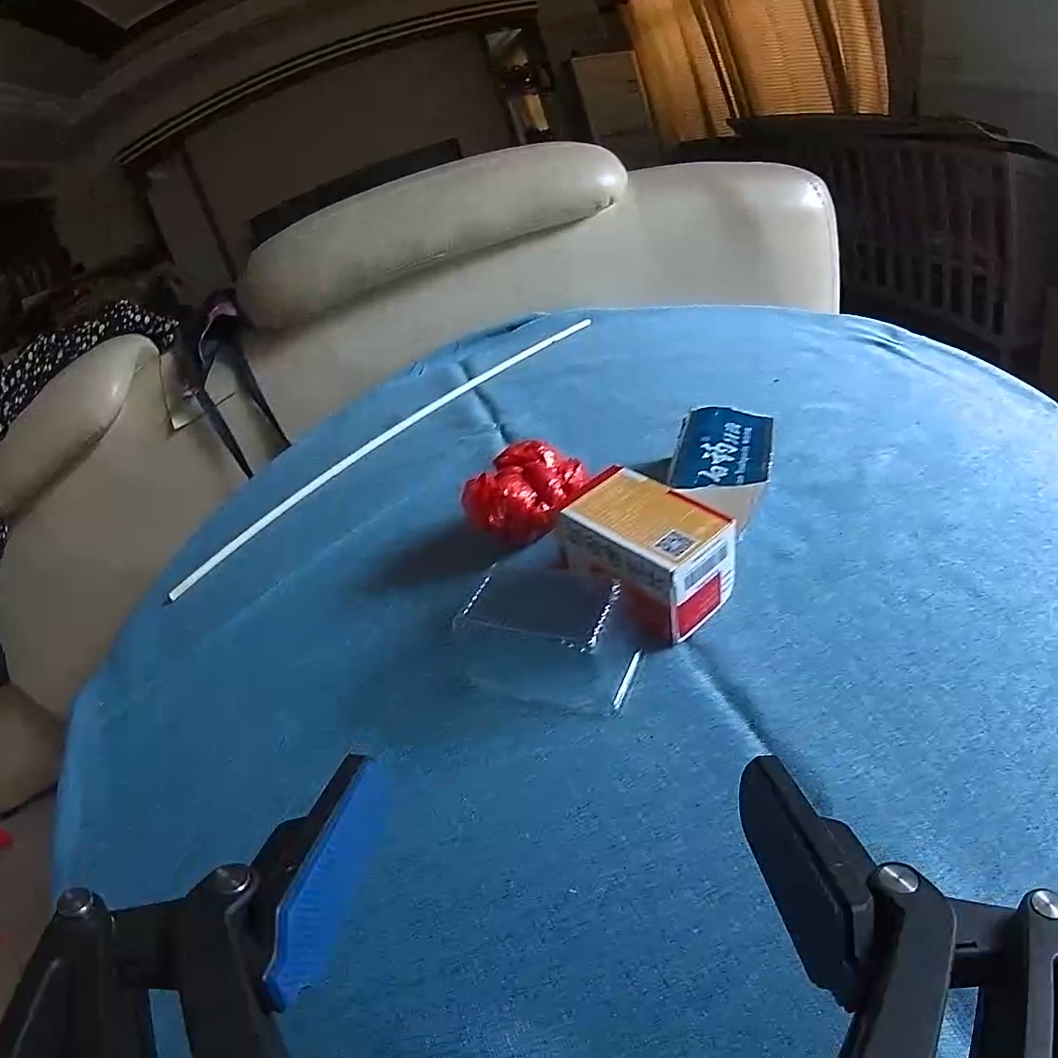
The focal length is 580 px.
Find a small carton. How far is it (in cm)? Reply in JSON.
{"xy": [671, 551], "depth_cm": 24.5}
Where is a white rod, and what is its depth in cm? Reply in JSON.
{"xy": [577, 327], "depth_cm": 64.0}
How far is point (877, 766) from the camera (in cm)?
19.8
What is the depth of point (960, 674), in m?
0.213
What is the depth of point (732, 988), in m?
0.157
